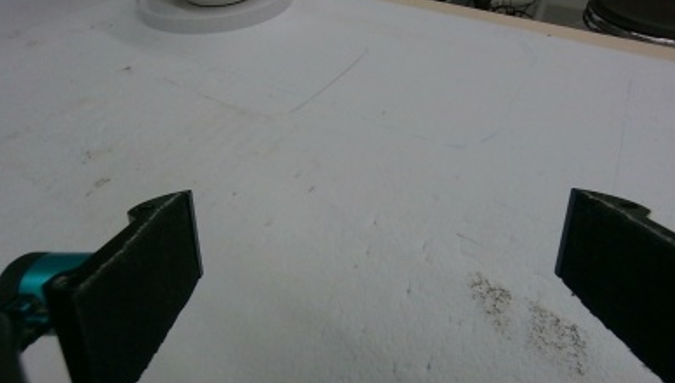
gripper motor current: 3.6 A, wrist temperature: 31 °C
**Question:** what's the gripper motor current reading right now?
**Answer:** the gripper motor current is 3.6 A.

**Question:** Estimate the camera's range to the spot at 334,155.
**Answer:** 23.8 centimetres

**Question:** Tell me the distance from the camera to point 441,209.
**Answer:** 20.5 centimetres

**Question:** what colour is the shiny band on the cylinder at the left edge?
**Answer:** teal

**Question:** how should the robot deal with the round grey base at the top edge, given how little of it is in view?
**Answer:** move the camera to see the whole thing before trying to grip it.

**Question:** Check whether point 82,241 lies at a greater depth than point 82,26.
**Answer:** no

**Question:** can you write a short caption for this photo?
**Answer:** two open gripper jaws hover over a scuffed, speckled surface.

